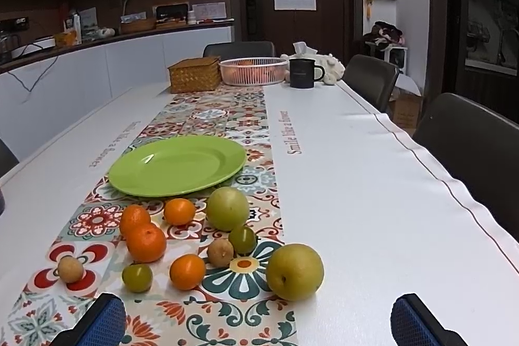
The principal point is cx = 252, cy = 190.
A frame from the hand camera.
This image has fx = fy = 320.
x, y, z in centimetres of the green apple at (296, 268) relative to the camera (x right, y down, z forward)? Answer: (3.0, 5.4, 25.2)
